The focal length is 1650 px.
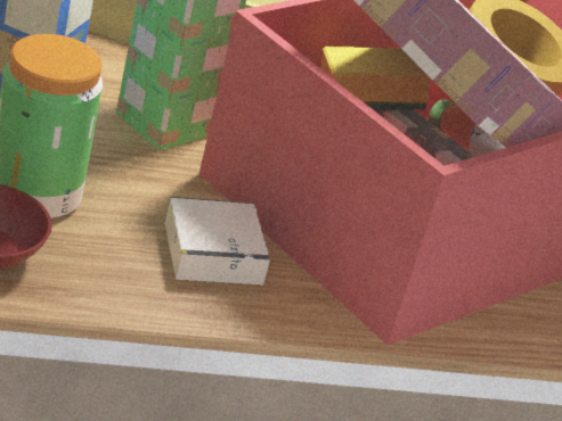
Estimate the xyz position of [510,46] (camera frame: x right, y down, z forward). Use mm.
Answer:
(216, -155, 1561)

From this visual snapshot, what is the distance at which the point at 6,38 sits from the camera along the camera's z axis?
146.3 cm

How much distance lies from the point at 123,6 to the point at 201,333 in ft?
1.499

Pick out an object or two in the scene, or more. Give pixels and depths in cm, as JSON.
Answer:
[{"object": "jar", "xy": [47, 120], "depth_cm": 131.6}, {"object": "box", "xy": [446, 39], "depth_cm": 129.2}]

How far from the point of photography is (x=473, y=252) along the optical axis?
1348 mm

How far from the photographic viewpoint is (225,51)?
1.489m

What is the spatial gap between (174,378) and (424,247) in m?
0.425

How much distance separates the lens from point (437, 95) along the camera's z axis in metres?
1.649

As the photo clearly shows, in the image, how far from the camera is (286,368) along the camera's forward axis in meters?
0.930

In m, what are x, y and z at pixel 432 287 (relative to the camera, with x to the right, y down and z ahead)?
(0.123, 0.062, 1.338)

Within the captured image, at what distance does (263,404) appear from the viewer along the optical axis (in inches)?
36.60

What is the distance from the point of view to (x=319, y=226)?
1.377 meters

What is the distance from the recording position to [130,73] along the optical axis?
4.953ft

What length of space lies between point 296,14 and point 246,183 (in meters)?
0.154
